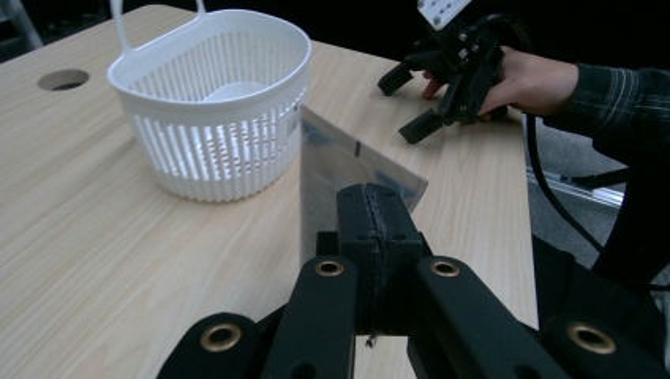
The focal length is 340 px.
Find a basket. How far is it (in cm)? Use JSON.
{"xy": [210, 84], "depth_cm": 33.6}
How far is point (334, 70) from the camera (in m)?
0.47
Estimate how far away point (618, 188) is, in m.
1.29
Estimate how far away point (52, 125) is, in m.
0.33
